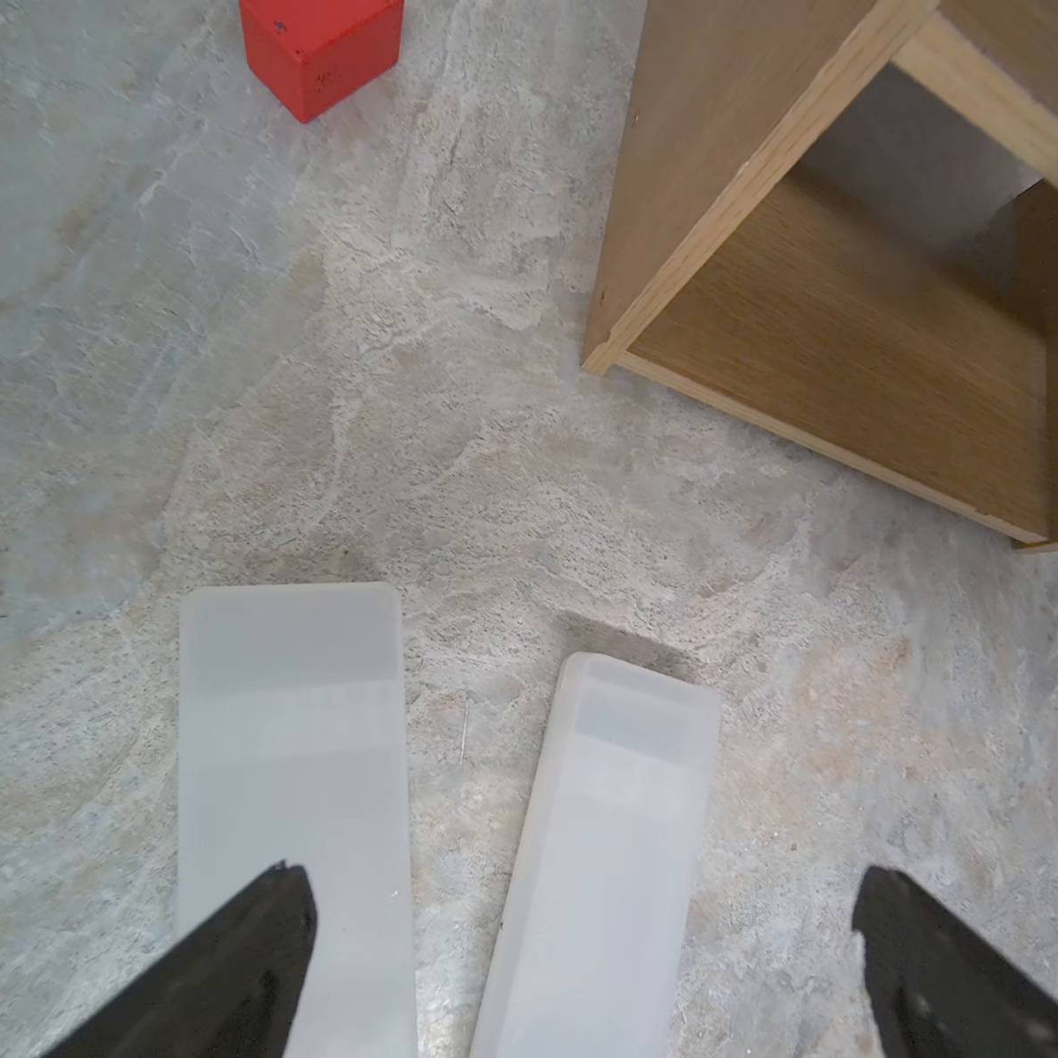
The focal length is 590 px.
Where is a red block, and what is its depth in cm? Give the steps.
Location: (319, 46)
Edge pixels: (248, 60), (396, 60)
Size in pixels = 396 - 248 = 148 px
Physical size: about 5.7 cm
Distance = focal length * physical size / size in pixels = 590 * 5.7 / 148 = 22.7 cm
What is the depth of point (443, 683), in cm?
23.2
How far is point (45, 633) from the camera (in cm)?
18.7
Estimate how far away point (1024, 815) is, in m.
0.35
